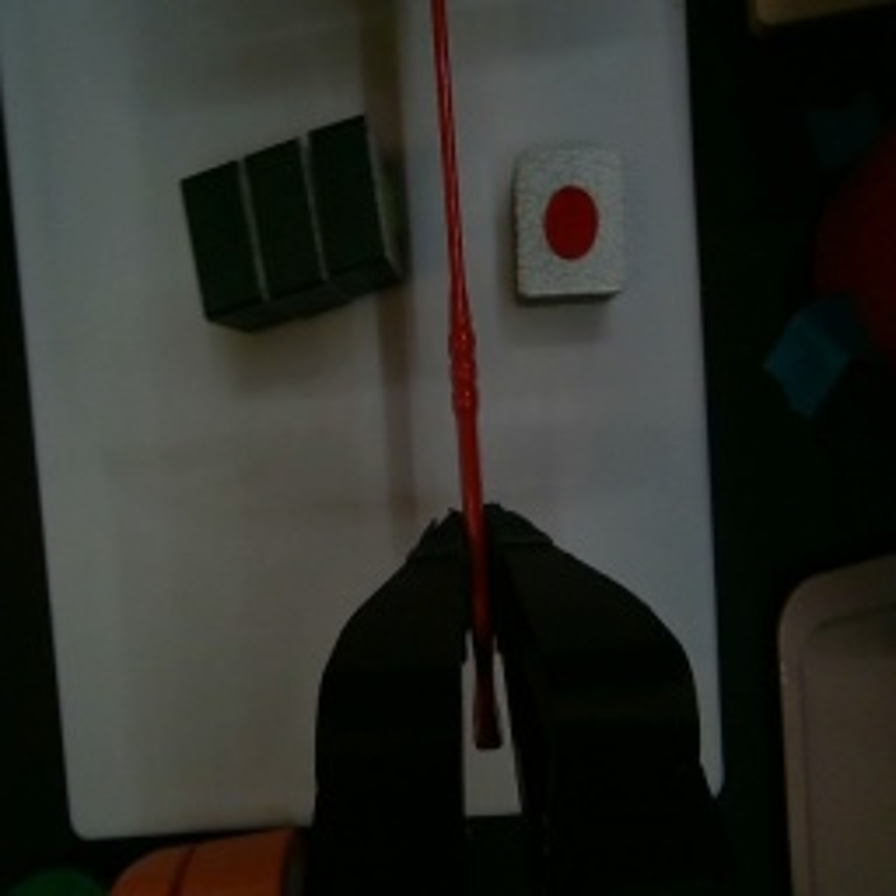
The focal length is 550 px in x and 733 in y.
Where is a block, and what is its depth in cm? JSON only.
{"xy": [568, 201], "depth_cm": 17.5}
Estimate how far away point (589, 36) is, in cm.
19.0
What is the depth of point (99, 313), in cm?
20.5
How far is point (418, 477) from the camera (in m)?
0.200
